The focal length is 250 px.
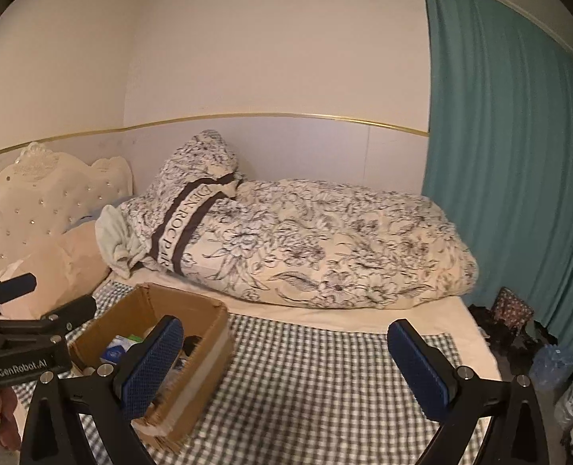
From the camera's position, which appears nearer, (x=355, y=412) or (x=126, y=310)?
(x=355, y=412)

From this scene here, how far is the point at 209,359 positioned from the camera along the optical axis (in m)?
0.358

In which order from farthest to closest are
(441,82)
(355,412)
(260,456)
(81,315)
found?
(441,82), (355,412), (260,456), (81,315)

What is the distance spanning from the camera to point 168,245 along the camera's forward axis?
0.668 m

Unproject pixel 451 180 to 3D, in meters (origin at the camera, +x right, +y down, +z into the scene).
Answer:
(0.937, -0.310, 1.154)

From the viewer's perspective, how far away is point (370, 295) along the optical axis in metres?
0.633

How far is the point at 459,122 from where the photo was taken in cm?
101.9

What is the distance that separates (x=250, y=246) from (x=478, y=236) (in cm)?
141.7

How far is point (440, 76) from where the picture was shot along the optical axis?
3.107 ft

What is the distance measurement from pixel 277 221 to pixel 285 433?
573mm

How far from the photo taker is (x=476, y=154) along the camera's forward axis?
1.055 m

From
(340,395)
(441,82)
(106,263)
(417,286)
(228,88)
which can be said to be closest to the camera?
(340,395)

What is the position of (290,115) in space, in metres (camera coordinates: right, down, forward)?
(0.021, -0.632, 1.226)

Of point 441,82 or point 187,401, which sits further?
point 441,82

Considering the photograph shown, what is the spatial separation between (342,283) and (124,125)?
191.2 cm

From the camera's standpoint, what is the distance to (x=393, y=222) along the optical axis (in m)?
0.782

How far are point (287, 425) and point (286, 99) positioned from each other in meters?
1.373

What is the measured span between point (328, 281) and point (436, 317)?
356mm

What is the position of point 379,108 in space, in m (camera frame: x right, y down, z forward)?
(0.482, -0.652, 1.102)

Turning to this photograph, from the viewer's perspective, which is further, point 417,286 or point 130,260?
point 130,260

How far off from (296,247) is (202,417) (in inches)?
19.26

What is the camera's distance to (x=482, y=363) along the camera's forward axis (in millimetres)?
398

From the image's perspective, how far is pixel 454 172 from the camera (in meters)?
1.133
